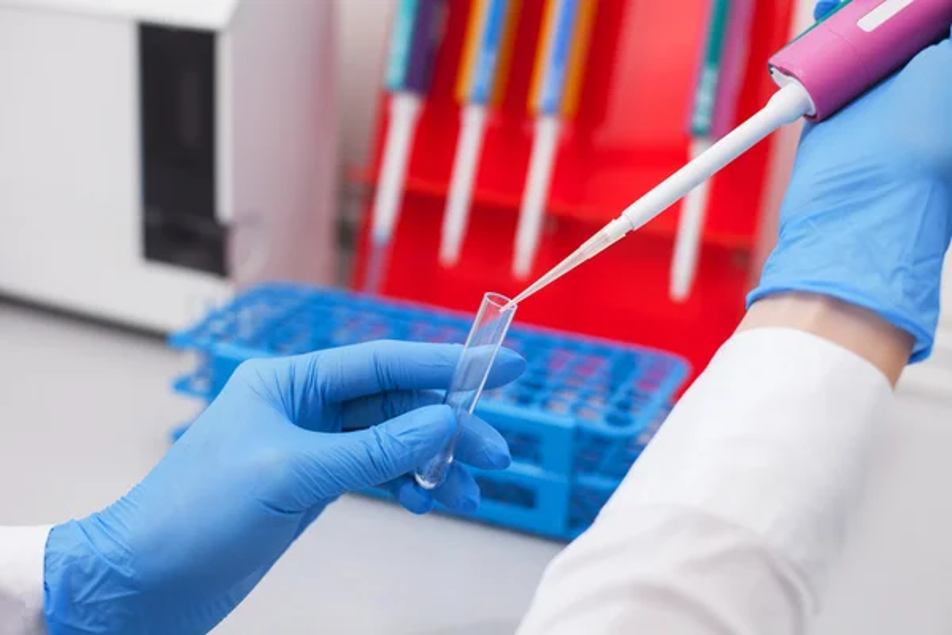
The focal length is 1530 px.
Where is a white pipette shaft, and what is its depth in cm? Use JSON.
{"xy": [689, 177], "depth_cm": 56.1}
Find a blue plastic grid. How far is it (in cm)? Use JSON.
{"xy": [532, 413], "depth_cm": 70.5}
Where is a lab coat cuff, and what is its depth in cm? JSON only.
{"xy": [768, 446], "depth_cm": 50.5}
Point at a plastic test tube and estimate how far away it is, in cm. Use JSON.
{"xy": [470, 377], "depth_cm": 60.1}
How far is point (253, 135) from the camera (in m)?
0.880
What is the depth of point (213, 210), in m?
0.873
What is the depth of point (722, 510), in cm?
49.6
